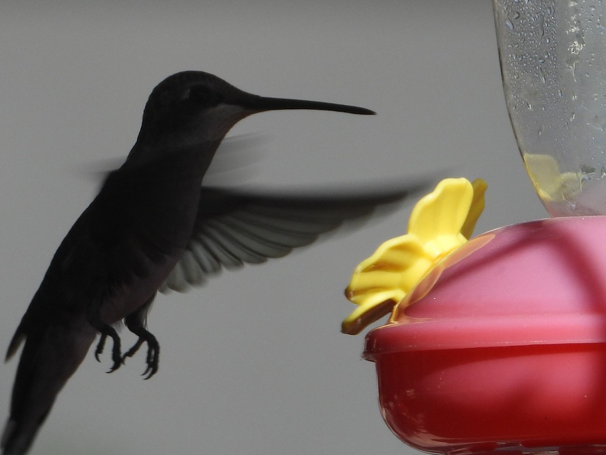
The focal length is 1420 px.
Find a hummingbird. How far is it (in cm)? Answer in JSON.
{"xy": [160, 242], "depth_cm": 22.1}
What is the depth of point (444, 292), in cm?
18.0
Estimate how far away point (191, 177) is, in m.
0.217
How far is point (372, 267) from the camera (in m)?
0.193
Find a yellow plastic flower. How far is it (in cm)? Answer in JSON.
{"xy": [414, 251], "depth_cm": 19.7}
